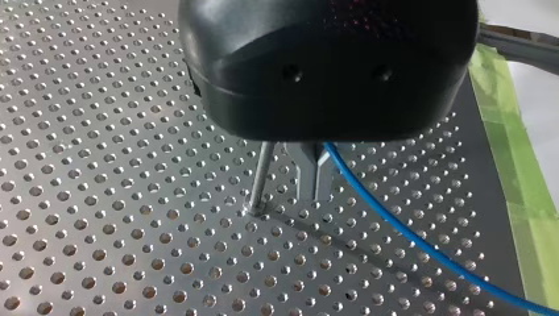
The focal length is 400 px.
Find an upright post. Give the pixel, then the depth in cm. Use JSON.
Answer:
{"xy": [260, 181], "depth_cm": 28.5}

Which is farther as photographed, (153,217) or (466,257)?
(466,257)

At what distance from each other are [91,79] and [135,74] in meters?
0.038

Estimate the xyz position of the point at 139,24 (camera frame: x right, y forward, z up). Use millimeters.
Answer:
(-150, 416, 151)

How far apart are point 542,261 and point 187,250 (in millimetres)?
293

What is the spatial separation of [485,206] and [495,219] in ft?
0.045

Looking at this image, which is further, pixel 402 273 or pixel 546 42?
pixel 546 42

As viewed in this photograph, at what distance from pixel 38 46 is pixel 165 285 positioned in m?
0.264

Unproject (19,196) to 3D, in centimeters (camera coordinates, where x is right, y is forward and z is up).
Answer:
(-19.3, 29.3, -1.9)

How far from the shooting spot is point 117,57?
385 mm

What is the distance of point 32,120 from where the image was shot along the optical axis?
0.329m

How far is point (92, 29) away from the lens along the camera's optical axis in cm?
40.0

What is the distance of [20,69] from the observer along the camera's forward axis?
356 mm

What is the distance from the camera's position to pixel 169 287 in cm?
27.5

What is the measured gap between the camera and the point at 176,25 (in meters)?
0.426

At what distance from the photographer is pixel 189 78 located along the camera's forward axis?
0.386m

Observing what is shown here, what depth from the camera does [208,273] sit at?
0.285 metres
